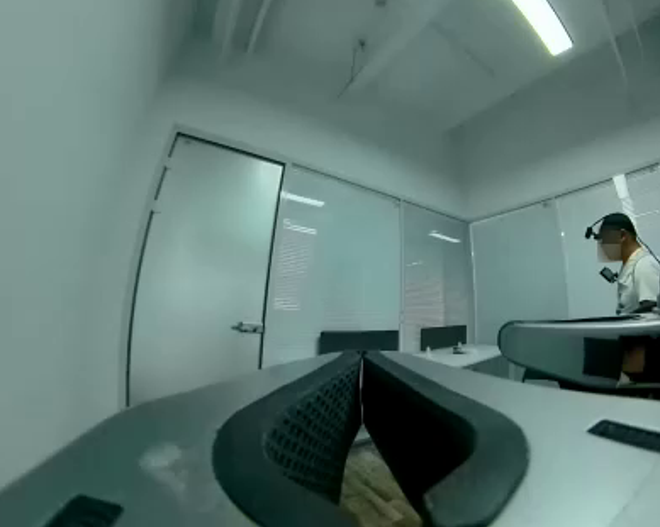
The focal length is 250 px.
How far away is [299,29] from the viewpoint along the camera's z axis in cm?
179.9

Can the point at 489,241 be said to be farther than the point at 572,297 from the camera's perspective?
Yes

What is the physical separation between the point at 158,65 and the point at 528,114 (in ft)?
12.61

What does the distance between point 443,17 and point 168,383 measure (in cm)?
366.4

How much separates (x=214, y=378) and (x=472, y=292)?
9.708ft

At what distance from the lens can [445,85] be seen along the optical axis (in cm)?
238.1

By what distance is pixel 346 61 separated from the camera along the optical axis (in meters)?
2.18

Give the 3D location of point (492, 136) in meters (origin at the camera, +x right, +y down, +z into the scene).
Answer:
(2.167, -1.662, 2.751)

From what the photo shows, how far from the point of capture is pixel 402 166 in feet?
8.72

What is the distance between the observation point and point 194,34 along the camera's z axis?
1.66 metres

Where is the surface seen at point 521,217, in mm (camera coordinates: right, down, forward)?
(2236, -484, 2496)

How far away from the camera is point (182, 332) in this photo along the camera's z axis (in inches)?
63.79

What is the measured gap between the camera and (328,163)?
2.21 metres

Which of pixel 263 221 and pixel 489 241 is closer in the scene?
pixel 263 221

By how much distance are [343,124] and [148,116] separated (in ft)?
5.71

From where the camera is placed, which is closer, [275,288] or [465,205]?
[275,288]

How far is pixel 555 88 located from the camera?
6.282 feet

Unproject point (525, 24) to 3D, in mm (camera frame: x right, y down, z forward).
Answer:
(1826, -2227, 1381)

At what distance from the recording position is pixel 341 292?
2.19 m

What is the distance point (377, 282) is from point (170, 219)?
5.816ft

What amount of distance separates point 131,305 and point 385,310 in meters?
2.02
